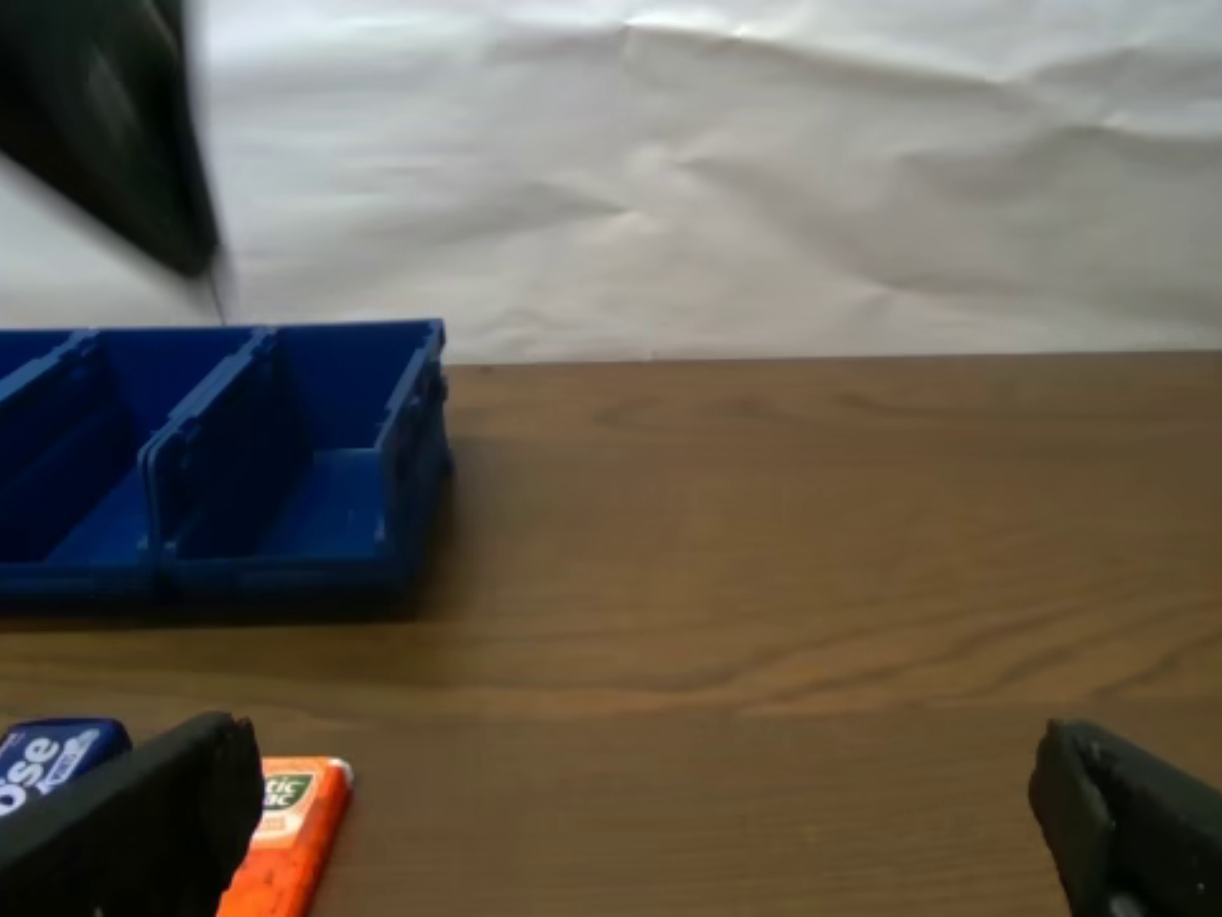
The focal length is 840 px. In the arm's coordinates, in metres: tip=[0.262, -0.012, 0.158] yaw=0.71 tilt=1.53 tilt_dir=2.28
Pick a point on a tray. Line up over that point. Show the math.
Tray: pixel (154, 459)
Going straight down, the gripper lands: below the image
Offset right in the image ≈ -0.209 m
Offset up in the image ≈ 0.217 m
Image right, in the arm's axes = (cos(yaw), sin(yaw)) = (cos(0.71), sin(0.71)) = (0.758, 0.652)
Image up, in the arm's axes = (-sin(yaw), cos(yaw)) = (-0.652, 0.758)
Move = offset right * image right + offset up * image up = -0.209 * (0.758, 0.652) + 0.217 * (-0.652, 0.758) = (-0.300, 0.028) m
Goal = tip + move = (0.262, -0.012) + (-0.300, 0.028) = (-0.038, 0.016) m
Distance to move = sqrt((-0.300)^2 + 0.028^2) = 0.301 m
Already lined up (within 0.02 m)? 0.301 >= 0.02, so no
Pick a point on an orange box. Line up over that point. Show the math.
Orange box: pixel (291, 829)
Going straight down, the gripper lands: below the image
Offset right in the image ≈ -0.118 m
Offset up in the image ≈ 0.094 m
Image right, in the arm's axes = (cos(yaw), sin(yaw)) = (cos(0.71), sin(0.71)) = (0.758, 0.652)
Image up, in the arm's axes = (-sin(yaw), cos(yaw)) = (-0.652, 0.758)
Move = offset right * image right + offset up * image up = -0.118 * (0.758, 0.652) + 0.094 * (-0.652, 0.758) = (-0.151, -0.006) m
Goal = tip + move = (0.262, -0.012) + (-0.151, -0.006) = (0.111, -0.018) m
Distance to move = sqrt((-0.151)^2 + (-0.006)^2) = 0.151 m
Already lined up (within 0.02 m)? 0.151 >= 0.02, so no
